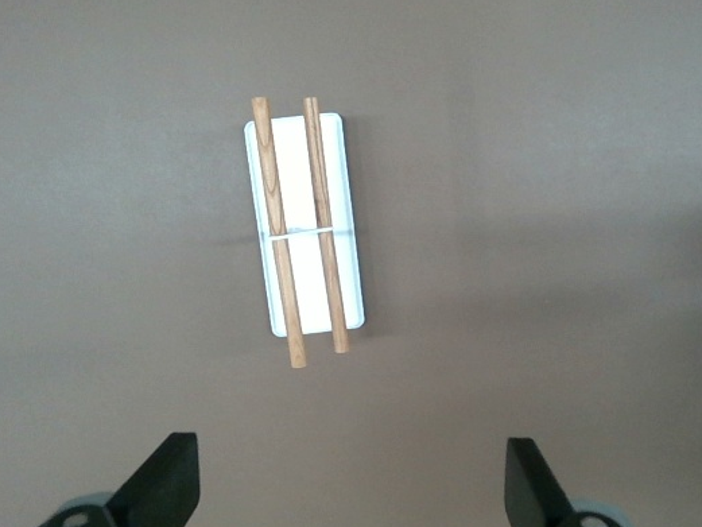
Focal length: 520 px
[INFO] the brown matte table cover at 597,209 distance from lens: 0.595 m
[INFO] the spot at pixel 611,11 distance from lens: 0.570 m
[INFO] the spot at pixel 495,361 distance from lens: 0.616 m
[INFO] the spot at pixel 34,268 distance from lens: 0.601 m
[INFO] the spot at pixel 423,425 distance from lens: 0.625 m
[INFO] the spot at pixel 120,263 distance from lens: 0.601 m
